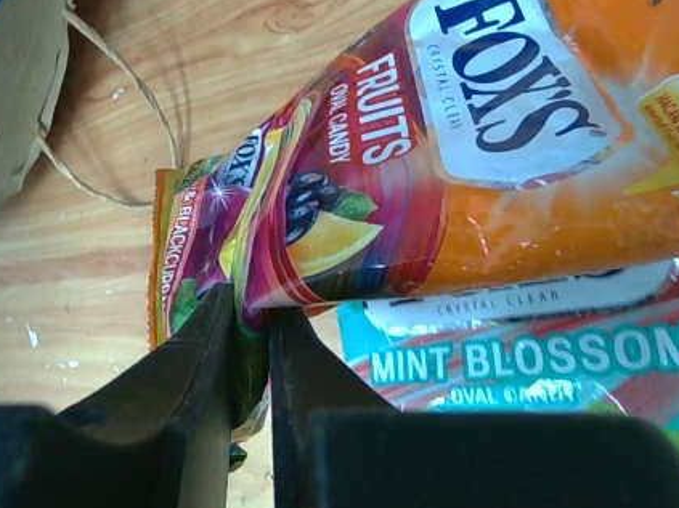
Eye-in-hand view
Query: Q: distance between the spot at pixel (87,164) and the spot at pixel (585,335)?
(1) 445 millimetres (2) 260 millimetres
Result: (2)
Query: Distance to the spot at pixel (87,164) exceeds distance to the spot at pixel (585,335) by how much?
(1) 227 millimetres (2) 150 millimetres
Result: (2)
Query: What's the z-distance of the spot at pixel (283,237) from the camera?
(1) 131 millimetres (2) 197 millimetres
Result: (1)
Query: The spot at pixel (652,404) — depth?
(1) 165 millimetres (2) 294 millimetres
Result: (1)
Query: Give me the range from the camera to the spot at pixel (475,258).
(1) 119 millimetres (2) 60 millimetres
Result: (1)
